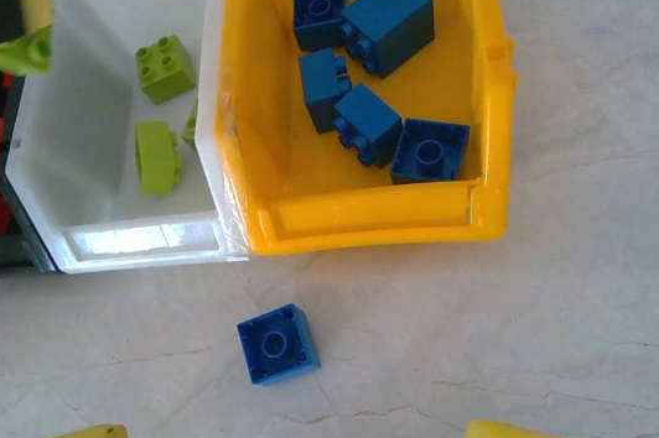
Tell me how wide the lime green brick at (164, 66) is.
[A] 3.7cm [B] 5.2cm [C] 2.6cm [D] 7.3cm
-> A
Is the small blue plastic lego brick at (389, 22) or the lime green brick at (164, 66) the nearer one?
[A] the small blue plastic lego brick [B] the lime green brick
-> A
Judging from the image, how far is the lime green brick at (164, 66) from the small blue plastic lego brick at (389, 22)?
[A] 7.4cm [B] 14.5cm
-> B
